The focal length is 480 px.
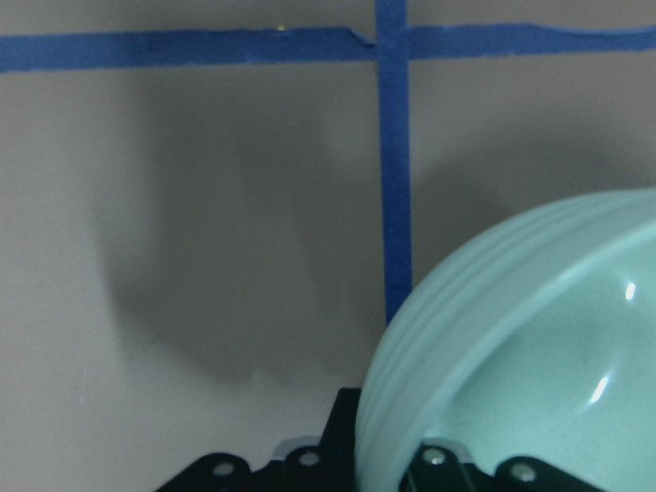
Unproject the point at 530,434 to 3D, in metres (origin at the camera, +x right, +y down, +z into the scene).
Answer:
(0.070, 0.066, 0.167)

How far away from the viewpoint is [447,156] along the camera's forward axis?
0.159 metres

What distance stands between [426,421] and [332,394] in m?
0.072

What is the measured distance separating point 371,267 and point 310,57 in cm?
7.0

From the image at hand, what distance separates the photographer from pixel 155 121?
14.2 cm

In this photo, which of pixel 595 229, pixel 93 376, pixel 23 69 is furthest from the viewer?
pixel 93 376

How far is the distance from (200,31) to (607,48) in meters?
0.133

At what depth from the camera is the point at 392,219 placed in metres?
0.160

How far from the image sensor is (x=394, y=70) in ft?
0.491

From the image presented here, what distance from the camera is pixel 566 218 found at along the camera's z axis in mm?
116

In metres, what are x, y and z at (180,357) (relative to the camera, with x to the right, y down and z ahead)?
(-0.050, 0.037, 0.160)

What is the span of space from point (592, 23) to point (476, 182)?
2.53 inches

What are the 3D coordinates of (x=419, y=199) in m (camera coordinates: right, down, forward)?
(0.030, -0.016, 0.160)

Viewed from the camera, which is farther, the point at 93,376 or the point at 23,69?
the point at 93,376

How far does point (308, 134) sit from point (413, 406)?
88mm

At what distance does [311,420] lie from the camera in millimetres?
172

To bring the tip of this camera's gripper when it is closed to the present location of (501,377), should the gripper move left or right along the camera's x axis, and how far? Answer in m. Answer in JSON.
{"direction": "right", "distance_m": 0.047}

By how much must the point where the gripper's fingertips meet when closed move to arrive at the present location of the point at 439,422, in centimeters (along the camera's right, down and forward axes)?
(2.4, 0.2, 0.1)

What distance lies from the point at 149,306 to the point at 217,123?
2.48 inches

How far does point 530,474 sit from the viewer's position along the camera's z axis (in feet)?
0.337

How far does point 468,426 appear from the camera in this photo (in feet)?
0.538

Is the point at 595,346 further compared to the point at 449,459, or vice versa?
the point at 595,346

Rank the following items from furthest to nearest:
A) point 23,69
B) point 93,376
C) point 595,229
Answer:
point 93,376 > point 23,69 > point 595,229

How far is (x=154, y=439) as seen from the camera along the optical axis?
16.5 cm

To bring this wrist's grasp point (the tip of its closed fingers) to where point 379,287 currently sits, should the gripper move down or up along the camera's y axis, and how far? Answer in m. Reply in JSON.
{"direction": "up", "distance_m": 0.044}

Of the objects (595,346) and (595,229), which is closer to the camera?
(595,229)

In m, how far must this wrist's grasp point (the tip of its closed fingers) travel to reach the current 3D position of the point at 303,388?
0.025
